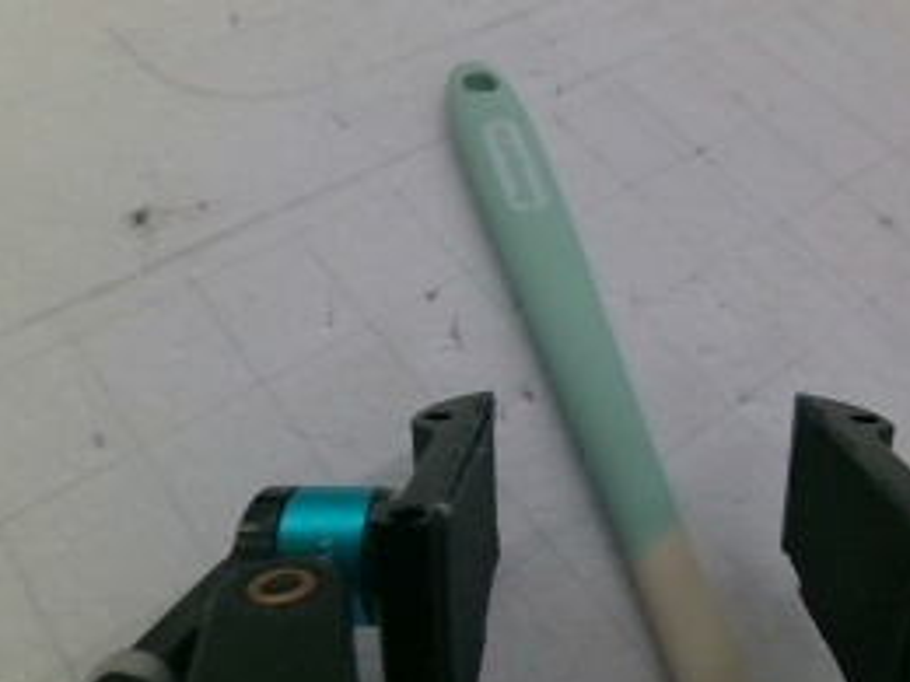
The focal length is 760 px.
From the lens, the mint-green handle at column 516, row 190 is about 14 cm away.
